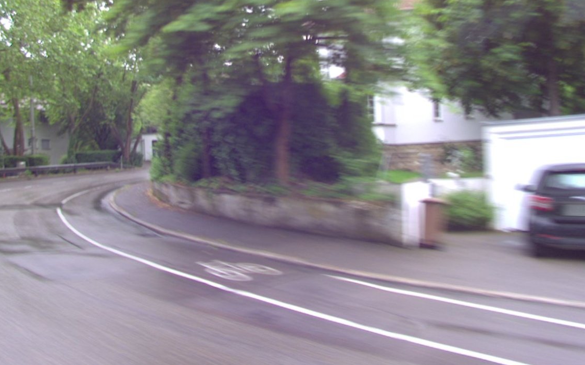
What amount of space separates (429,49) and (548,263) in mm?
4675

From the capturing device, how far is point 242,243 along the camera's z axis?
10.0 metres

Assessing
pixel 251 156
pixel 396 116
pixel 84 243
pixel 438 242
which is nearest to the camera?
pixel 438 242

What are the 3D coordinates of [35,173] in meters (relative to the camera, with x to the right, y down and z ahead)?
(-18.52, -0.58, 35.60)

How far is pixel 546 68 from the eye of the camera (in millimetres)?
19423

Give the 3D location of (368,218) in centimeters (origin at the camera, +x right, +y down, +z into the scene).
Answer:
(140, 66, 1006)

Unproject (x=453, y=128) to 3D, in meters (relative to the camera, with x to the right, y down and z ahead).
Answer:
(7.15, -2.37, 24.33)

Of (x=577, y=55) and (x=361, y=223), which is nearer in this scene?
(x=361, y=223)

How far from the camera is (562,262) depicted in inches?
346

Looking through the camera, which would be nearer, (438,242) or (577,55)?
(438,242)

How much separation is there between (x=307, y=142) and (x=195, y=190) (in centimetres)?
369

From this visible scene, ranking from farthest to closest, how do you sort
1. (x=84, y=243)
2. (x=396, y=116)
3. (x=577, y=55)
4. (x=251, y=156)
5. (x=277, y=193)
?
(x=396, y=116), (x=577, y=55), (x=251, y=156), (x=277, y=193), (x=84, y=243)

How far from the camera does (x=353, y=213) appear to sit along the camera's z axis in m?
10.3

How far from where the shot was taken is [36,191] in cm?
2479

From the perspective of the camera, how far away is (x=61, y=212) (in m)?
16.1

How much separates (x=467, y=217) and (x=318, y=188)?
3.56m

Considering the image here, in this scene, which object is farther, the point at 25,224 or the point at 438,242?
the point at 25,224

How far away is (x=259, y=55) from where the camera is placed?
10545 mm

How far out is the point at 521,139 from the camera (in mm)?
12523

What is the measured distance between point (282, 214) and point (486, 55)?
34.1 ft

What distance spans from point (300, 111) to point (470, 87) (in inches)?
312

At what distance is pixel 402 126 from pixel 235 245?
16909 millimetres

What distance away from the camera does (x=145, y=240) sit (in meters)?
10.9
